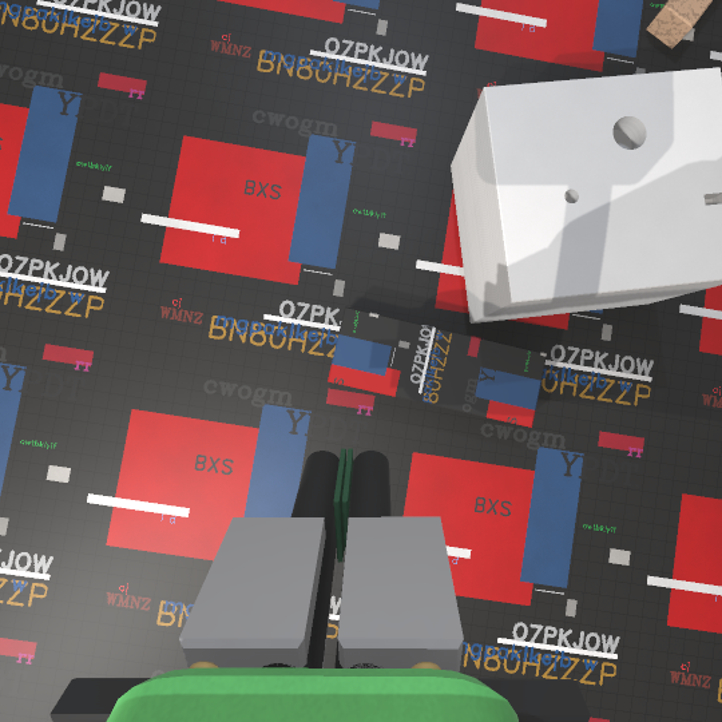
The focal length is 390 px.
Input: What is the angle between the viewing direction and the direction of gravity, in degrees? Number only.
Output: 3
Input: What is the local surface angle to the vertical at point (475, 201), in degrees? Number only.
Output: 0
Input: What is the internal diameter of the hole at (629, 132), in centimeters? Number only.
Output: 1.6
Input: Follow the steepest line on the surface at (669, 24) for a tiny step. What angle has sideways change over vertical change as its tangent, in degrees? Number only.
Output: 0
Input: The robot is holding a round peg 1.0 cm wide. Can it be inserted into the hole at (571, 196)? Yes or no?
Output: No
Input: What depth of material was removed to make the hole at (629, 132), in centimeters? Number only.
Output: 1.0
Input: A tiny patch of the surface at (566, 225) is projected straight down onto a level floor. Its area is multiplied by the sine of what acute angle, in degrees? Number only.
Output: 90
